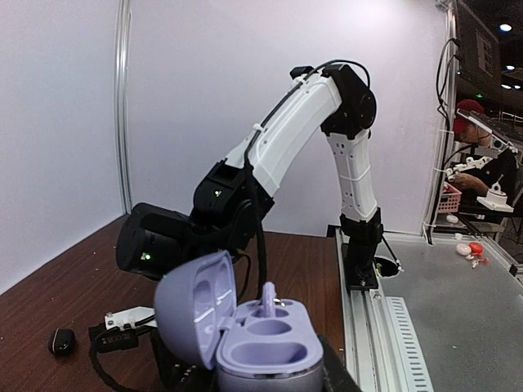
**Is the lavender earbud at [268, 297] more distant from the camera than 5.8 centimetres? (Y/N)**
Y

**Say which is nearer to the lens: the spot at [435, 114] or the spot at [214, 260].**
Between the spot at [435, 114] and the spot at [214, 260], the one that comes first in depth is the spot at [214, 260].

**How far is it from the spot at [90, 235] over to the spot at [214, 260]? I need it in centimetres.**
Going straight from the spot at [90, 235] to the spot at [214, 260] covers 81.8 centimetres.

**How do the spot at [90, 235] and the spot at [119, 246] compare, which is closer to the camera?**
Of the spot at [119, 246] and the spot at [90, 235], the one nearer the lens is the spot at [119, 246].

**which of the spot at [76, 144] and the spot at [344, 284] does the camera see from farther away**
Ranking the spot at [76, 144] and the spot at [344, 284] by depth, the farther comes out as the spot at [76, 144].

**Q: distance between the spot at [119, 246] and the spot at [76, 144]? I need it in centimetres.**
The distance of the spot at [119, 246] from the spot at [76, 144] is about 60.4 centimetres.

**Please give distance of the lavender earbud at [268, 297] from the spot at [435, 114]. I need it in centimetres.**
The lavender earbud at [268, 297] and the spot at [435, 114] are 79.6 centimetres apart.

